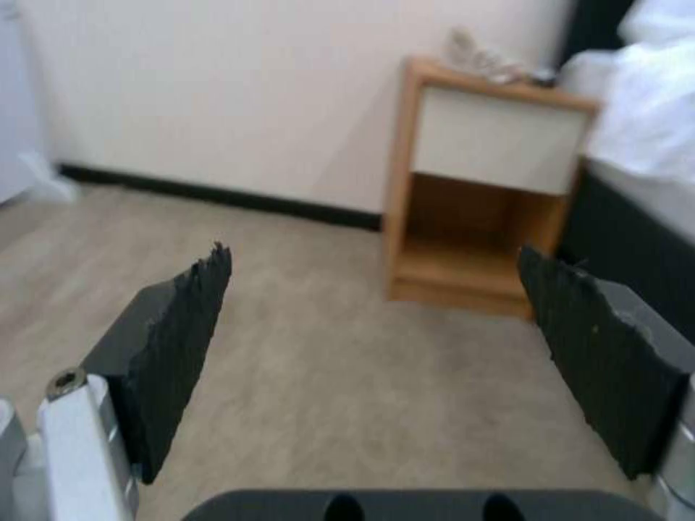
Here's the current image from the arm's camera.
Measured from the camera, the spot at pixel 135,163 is 117.7 cm away.
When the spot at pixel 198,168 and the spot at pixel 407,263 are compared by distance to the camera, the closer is the spot at pixel 407,263.
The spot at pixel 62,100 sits 111.5 cm from the camera.
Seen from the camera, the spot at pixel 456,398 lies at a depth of 74.5 cm.
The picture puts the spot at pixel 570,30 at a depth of 93.8 cm.
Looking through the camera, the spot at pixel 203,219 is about 112.7 cm away.
